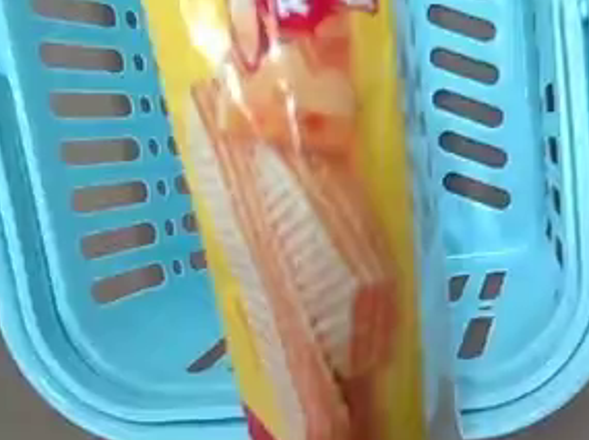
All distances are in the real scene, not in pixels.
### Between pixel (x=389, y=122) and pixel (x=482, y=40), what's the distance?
around 36.1 centimeters

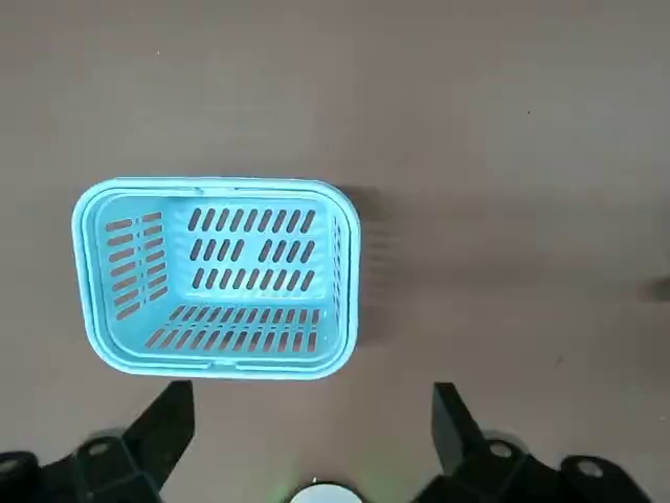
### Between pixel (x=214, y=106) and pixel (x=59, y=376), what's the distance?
around 53.5 centimeters

